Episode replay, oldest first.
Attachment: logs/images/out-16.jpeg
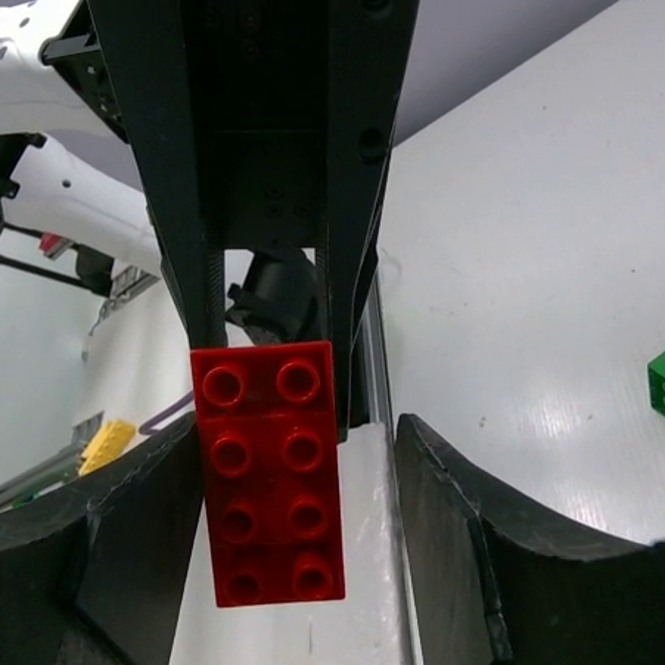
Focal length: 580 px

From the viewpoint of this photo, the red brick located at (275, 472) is 129mm away.
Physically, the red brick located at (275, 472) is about 59mm in length.
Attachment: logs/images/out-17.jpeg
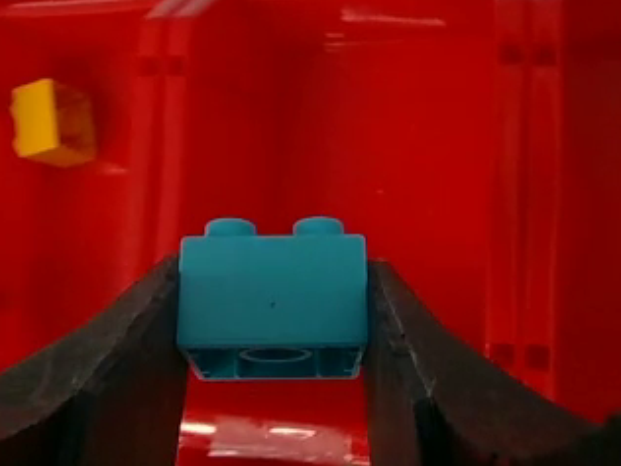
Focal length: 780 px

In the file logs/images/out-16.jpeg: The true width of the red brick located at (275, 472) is 30mm.
